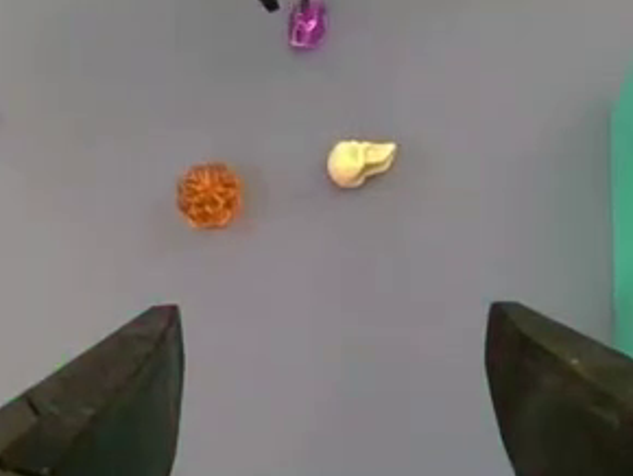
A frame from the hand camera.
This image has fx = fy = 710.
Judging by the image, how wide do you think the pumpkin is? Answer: Around 2.4 cm.
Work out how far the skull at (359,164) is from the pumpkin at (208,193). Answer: Around 5.4 cm.
